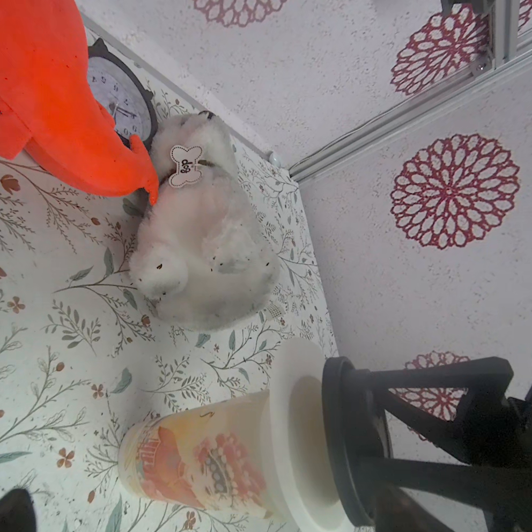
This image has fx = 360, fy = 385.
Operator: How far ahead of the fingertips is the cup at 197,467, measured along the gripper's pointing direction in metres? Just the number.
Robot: 0.109
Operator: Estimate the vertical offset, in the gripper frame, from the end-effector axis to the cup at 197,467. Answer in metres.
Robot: down by 0.117
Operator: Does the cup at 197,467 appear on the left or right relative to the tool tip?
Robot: left
